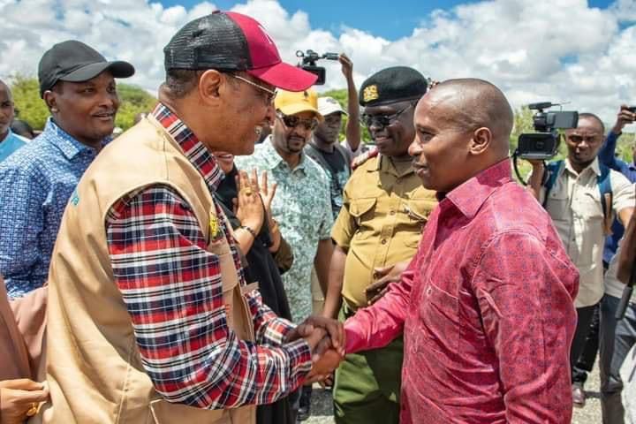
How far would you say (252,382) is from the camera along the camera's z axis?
1.45 meters

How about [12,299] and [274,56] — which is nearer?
[274,56]

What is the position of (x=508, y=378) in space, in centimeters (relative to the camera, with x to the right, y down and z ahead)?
(55, 48, 147)

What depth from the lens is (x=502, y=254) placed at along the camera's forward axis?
1.49 metres

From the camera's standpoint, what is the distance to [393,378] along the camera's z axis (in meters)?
2.72

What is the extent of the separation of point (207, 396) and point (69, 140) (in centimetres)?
171

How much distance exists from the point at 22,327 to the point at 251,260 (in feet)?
3.51

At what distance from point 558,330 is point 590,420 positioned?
11.9 feet

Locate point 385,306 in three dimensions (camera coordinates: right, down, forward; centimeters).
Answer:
(30, 41, 224)

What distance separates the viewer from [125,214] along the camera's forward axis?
1271 mm

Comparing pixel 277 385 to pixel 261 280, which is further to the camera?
pixel 261 280

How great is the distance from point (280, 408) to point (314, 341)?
42 centimetres

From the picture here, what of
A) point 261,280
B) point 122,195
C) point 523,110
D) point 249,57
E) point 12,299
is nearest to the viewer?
point 122,195

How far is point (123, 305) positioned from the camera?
1.35m

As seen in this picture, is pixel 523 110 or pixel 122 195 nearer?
pixel 122 195

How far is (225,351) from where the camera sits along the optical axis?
1379mm

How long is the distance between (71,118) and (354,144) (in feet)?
12.8

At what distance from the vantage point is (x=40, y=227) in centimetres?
226

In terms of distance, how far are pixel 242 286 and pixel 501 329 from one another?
0.81m

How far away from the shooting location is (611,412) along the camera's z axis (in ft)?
11.3

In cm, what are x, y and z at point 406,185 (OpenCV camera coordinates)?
(50, -15, 286)

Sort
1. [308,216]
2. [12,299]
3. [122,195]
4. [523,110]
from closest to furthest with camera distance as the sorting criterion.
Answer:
1. [122,195]
2. [12,299]
3. [308,216]
4. [523,110]

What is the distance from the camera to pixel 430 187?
1.93 metres
